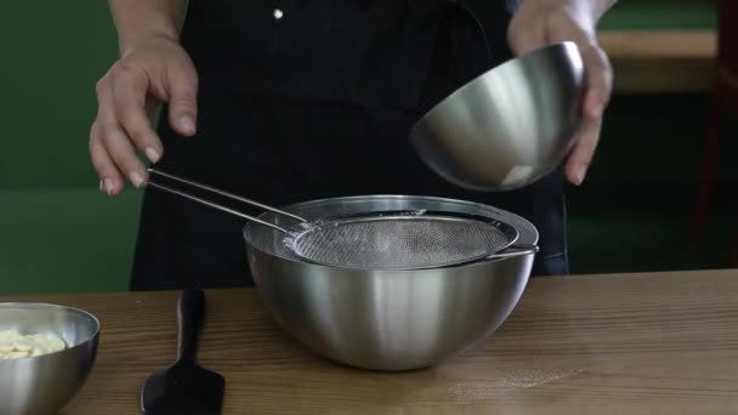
Prompt: What depth would a depth sensor at the camera report for the small stainless steel bowl located at (506, 121)?
Response: 1.39 m.

Prompt: What depth would a depth sensor at the camera report for the stainless steel mixing bowl located at (387, 295)?
Response: 1.37 m.

Prompt: What depth would a depth sensor at the camera report for the metal sieve located at (379, 234)?
Response: 1.56 m.

